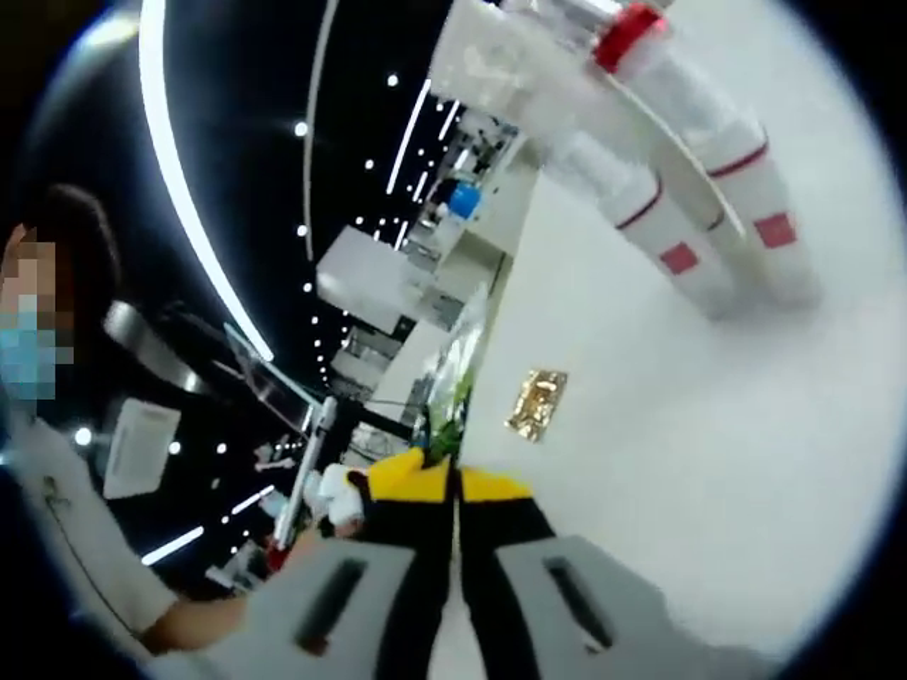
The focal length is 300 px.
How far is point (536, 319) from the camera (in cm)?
34.2
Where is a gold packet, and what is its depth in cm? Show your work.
Pixel: (540, 395)
Endpoints: (522, 434), (550, 372)
Span in pixels = sqrt((550 - 522)**2 + (434 - 372)**2) = 68 px
Actual span ~ 6.1 cm
Distance = focal length * actual span / span in pixels = 300 * 6.1 / 68 = 26.9 cm
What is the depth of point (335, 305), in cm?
465.9
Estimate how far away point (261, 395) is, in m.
0.63
